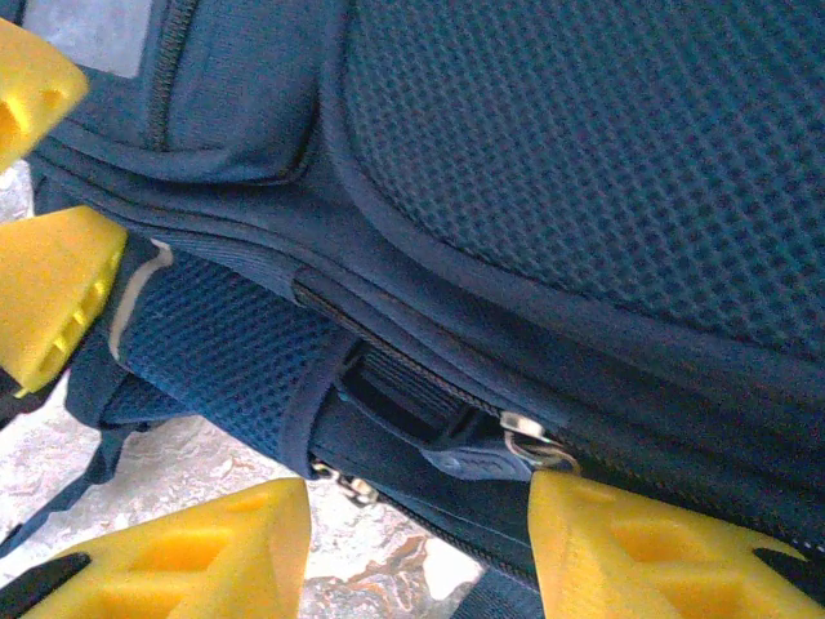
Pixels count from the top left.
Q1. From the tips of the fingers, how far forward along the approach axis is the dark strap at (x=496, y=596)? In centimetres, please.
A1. I'd say 2.5 cm.

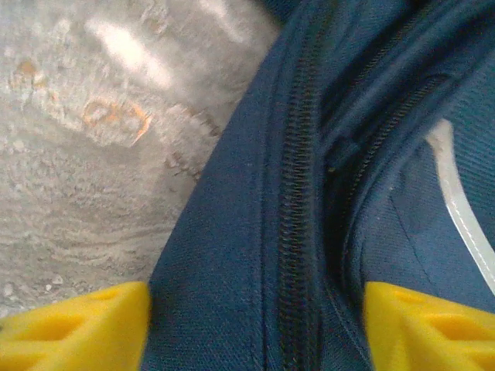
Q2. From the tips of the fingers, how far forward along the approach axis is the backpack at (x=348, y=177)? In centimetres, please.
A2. I'd say 3.5 cm.

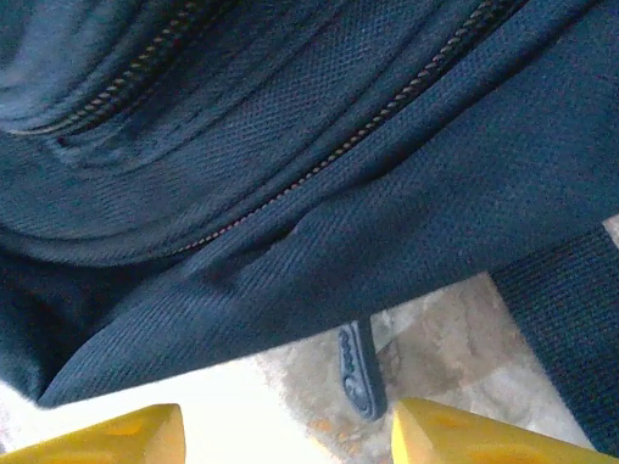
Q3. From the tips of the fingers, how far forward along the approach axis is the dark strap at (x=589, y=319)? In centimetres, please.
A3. I'd say 1.1 cm.

